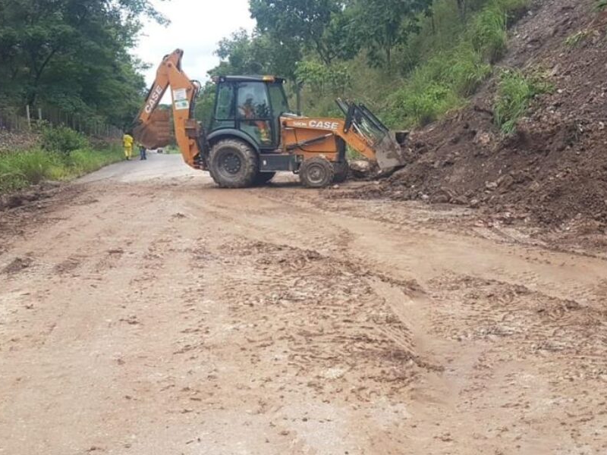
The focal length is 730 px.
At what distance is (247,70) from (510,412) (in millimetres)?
41194

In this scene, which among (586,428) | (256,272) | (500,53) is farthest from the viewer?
(500,53)

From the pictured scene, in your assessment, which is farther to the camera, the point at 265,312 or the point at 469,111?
the point at 469,111

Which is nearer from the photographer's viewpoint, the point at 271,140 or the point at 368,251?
the point at 368,251

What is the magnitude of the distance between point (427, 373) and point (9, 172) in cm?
1281

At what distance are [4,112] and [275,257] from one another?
80.6 feet

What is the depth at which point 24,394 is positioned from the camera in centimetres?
463

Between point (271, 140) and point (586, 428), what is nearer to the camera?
point (586, 428)

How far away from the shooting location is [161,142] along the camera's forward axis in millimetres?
17839

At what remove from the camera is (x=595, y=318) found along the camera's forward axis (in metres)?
5.68

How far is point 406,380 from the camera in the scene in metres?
4.69

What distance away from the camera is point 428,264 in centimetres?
773

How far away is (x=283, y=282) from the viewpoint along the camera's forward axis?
23.4 feet

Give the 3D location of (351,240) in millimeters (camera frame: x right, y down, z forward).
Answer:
(605, 157, 9160)

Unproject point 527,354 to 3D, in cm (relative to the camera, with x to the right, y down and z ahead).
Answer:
(157, 89, 503)

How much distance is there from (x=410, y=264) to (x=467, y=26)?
602 inches

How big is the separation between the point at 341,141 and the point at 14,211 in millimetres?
6315

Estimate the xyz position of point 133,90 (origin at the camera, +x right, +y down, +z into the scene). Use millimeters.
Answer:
(-12947, -10489, 57042)

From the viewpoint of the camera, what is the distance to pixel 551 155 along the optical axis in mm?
10644

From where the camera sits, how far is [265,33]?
33.0 m

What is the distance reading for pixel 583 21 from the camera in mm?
14480

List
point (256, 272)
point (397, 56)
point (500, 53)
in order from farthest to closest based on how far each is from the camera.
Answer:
point (397, 56) → point (500, 53) → point (256, 272)

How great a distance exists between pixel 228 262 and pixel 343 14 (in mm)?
21125
